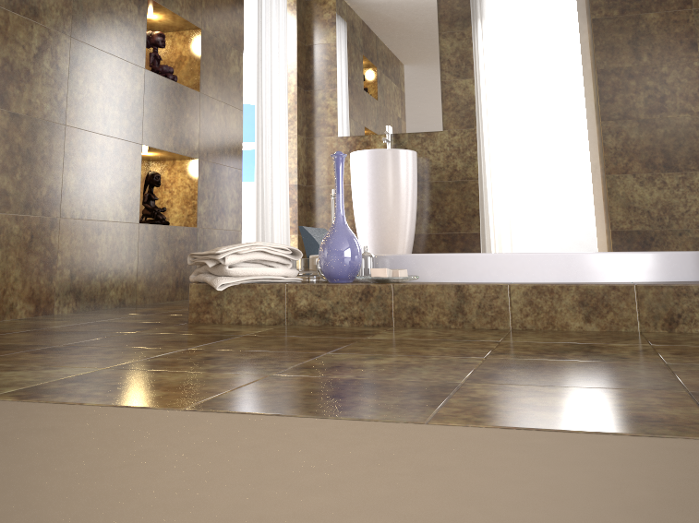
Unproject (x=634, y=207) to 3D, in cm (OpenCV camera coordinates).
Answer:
(183, -36, 529)

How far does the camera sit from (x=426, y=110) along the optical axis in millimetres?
5632

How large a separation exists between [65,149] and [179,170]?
3.84ft

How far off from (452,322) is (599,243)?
3353 millimetres

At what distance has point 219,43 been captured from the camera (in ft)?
14.4

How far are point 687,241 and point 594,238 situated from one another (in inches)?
103

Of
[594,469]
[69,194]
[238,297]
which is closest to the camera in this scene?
[594,469]

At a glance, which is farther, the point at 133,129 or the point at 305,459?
the point at 133,129

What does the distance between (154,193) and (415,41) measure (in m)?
2.41

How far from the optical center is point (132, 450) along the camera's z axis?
3.02 ft

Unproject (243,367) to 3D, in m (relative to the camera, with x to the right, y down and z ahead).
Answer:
(-0.20, 0.19, 1.57)

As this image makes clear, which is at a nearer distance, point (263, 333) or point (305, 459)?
point (305, 459)

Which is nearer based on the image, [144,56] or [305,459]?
[305,459]

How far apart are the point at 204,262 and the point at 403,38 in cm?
358

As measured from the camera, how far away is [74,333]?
90.0 inches

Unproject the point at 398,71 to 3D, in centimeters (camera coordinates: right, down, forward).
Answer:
(36, -136, 568)

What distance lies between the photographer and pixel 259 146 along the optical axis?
4.85 metres

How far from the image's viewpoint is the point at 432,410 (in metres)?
1.14

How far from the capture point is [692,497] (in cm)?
76

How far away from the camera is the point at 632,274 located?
2.45 meters

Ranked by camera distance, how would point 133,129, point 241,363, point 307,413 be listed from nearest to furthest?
point 307,413 < point 241,363 < point 133,129

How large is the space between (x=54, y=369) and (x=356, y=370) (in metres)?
0.56

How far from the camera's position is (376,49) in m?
5.72
